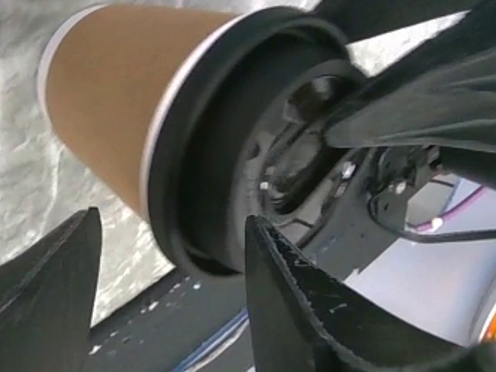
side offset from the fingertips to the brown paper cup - Left: 19 millimeters.
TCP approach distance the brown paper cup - 55 millimeters.
